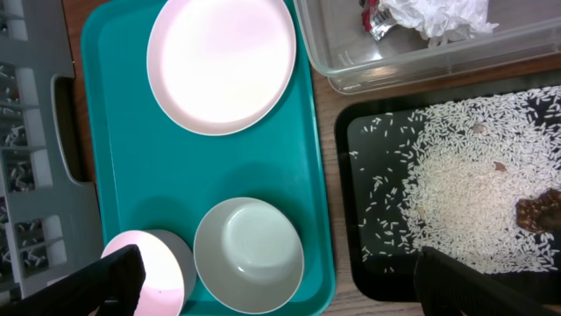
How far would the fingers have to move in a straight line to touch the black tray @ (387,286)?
0.253 m
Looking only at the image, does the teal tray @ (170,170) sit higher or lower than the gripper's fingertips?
Higher
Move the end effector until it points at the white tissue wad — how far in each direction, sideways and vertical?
Right: 0.131 m, up: 0.076 m
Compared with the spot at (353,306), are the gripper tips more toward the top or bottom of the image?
Top
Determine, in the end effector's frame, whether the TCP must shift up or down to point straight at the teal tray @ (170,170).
Down
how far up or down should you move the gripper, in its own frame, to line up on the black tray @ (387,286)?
Down: 0.175 m
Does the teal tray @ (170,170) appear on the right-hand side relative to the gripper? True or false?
False
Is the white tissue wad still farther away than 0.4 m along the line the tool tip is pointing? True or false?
False
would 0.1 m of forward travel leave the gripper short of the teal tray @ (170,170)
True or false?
True
